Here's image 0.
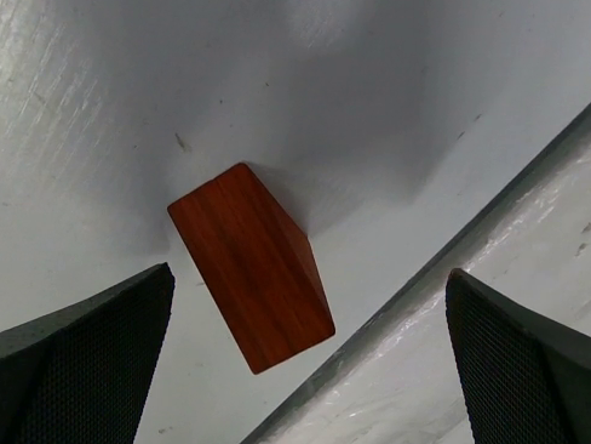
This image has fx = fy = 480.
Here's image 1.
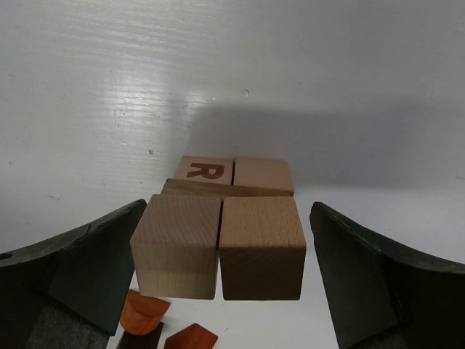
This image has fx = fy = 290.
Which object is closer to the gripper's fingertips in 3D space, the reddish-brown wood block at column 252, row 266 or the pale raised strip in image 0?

reddish-brown wood block

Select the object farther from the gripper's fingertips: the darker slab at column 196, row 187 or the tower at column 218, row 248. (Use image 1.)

tower

